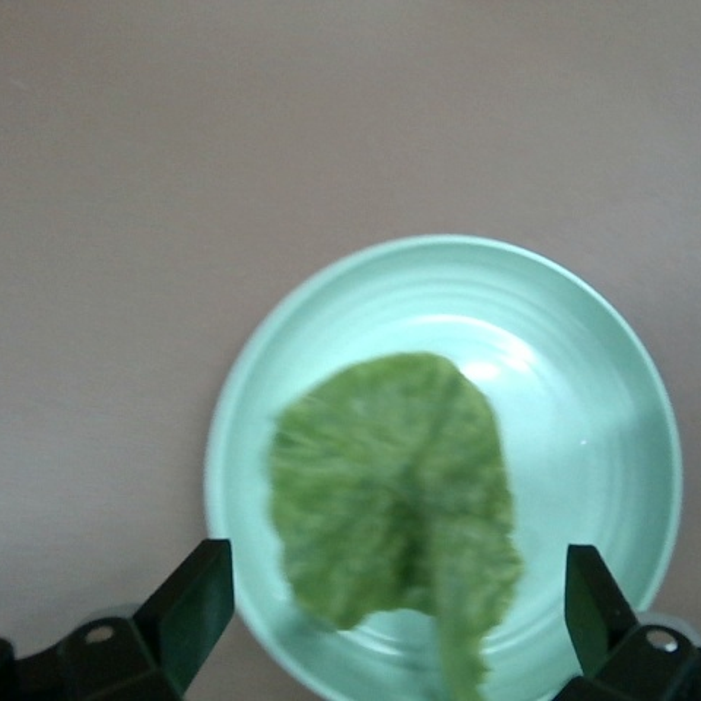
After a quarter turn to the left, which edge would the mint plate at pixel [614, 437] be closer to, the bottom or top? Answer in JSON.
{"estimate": "top"}
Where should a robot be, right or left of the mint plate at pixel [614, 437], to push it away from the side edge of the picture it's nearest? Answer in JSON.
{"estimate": "right"}
